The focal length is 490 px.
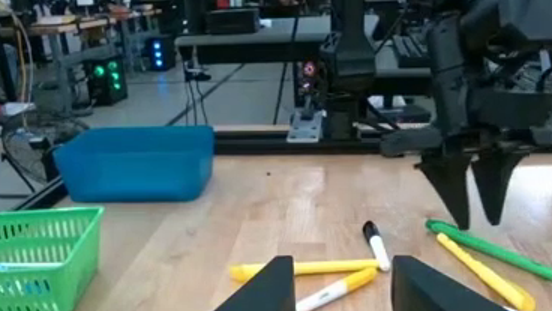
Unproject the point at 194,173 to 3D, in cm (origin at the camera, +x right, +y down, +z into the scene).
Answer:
(-9.9, 2.3, 60.0)

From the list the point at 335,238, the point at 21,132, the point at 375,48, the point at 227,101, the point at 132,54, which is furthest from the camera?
the point at 132,54

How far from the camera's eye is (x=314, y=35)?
112.9 centimetres

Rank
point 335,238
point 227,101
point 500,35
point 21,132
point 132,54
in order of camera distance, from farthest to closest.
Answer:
point 132,54, point 227,101, point 21,132, point 335,238, point 500,35

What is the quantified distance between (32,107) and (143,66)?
1.56 m

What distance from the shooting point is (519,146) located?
464mm

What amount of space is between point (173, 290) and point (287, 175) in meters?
0.29

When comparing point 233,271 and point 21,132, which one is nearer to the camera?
point 233,271

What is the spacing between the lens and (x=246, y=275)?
43.2cm

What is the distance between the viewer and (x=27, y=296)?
37.3 cm

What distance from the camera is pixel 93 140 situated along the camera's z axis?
686 millimetres

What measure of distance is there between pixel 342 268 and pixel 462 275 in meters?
0.11

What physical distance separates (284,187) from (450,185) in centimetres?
23.8

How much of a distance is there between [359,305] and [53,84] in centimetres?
439.6

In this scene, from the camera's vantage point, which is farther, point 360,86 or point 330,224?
point 360,86

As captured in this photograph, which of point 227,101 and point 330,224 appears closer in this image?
point 330,224

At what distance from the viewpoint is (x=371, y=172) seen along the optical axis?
679 mm

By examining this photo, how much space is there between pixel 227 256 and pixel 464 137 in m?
0.26

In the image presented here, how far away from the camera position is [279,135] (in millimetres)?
801

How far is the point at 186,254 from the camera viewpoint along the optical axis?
1.600ft

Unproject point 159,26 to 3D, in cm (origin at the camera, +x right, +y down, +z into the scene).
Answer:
(-119.9, -132.8, 517.3)

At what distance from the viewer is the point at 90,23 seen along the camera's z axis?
171.86 inches

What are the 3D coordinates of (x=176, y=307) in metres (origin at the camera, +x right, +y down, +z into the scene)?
(-0.083, 0.127, 0.402)
